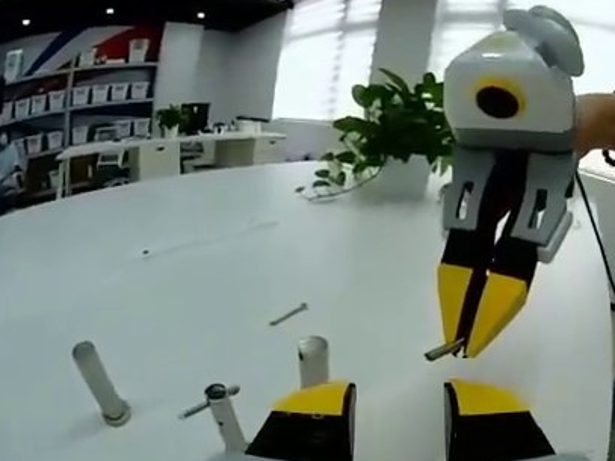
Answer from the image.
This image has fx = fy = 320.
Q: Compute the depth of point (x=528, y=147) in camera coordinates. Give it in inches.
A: 5.7 in
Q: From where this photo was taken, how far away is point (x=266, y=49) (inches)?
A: 173.7 in
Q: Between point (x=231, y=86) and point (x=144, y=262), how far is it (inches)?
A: 221.6 in
